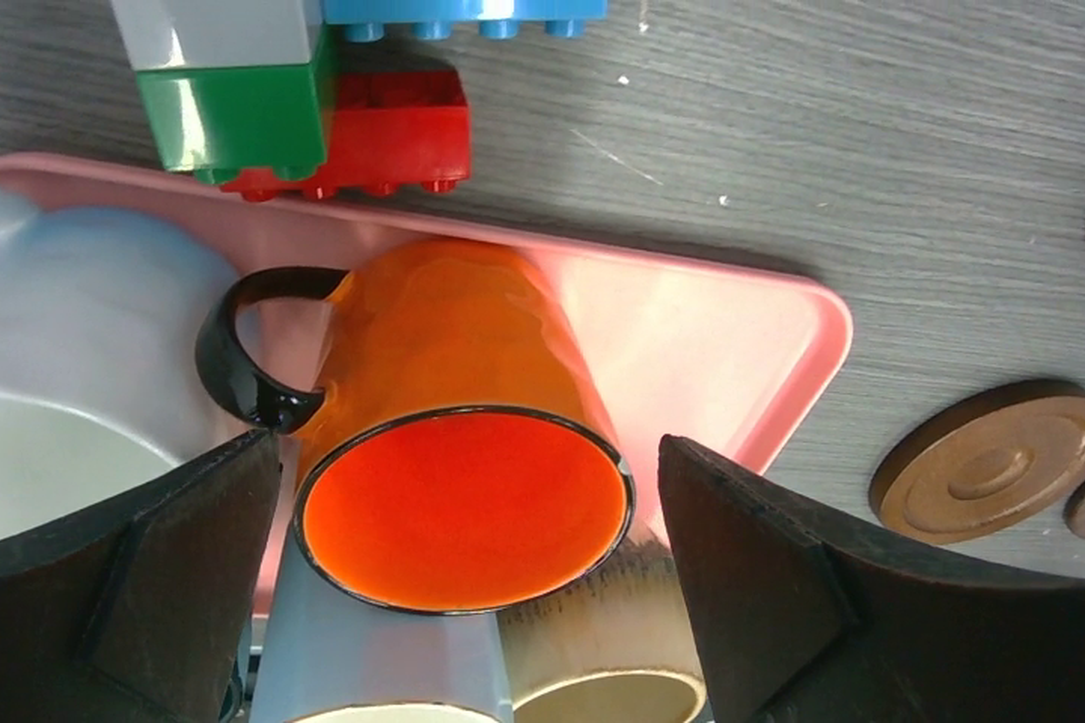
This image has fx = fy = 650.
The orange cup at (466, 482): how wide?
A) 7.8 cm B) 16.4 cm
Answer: A) 7.8 cm
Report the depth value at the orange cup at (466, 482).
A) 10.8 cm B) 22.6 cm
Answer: B) 22.6 cm
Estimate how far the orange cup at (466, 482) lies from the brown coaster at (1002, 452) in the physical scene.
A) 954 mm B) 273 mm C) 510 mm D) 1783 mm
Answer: B) 273 mm
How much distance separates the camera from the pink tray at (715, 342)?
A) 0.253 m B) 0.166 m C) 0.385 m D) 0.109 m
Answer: A) 0.253 m
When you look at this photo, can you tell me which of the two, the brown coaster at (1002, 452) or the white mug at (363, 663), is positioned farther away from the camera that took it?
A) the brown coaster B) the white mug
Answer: A) the brown coaster
